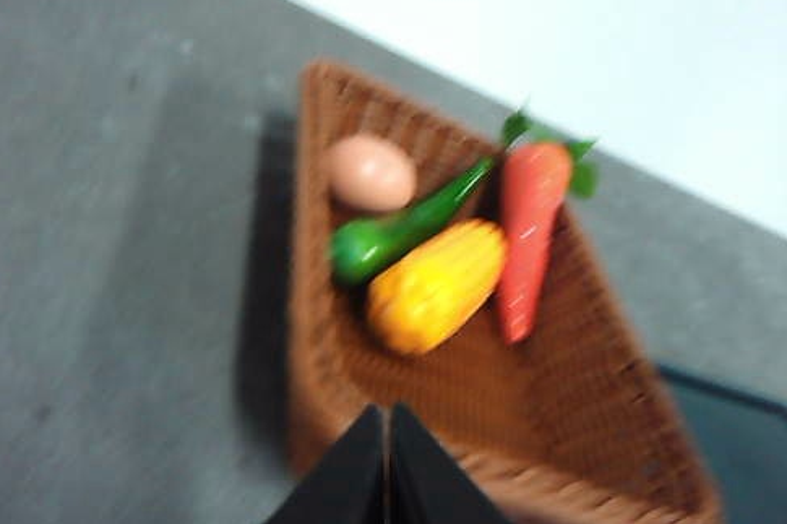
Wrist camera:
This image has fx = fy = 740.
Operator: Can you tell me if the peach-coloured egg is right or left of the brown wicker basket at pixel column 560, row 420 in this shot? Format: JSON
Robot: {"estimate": "left"}
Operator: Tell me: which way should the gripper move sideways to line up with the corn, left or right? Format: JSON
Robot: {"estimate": "right"}
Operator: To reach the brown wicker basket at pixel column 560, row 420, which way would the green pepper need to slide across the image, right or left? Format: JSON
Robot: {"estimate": "right"}
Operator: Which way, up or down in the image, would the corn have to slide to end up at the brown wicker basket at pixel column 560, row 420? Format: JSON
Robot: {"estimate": "down"}
